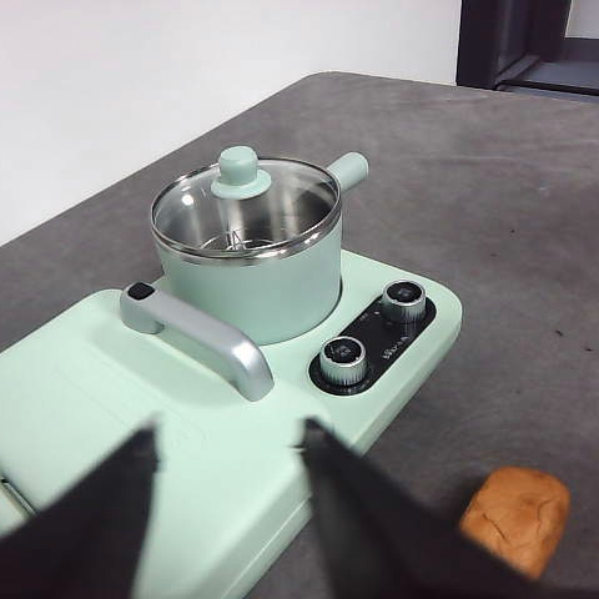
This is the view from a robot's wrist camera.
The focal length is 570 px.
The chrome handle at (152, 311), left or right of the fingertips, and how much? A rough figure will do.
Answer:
Left 6 centimetres.
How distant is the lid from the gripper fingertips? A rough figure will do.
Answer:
37 centimetres.
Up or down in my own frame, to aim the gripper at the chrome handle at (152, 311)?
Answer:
Down.
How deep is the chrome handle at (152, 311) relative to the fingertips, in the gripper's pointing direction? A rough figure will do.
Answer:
27 centimetres.
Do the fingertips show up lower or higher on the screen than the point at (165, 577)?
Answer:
Higher.
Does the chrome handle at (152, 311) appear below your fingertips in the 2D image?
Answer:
No.
